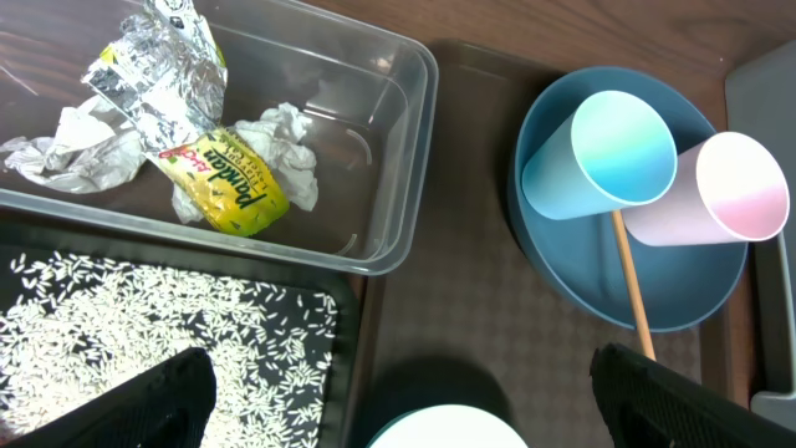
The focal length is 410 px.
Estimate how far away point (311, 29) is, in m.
0.22
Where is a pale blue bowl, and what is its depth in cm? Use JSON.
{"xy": [689, 274], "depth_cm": 31.7}
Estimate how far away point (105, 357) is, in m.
0.23
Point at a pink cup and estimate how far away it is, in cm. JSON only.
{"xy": [725, 203], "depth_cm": 29.2}
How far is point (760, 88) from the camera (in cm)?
38.1
